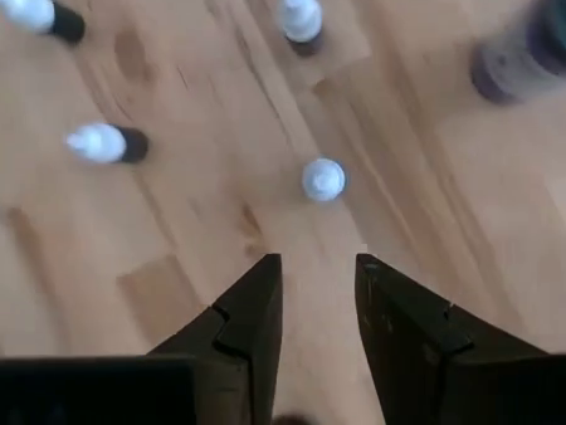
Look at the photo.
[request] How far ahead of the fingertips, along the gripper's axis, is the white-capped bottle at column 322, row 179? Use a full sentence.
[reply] The axial distance from the jaws to the white-capped bottle at column 322, row 179 is 0.058m.
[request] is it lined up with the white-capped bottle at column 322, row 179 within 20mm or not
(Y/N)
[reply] Y.
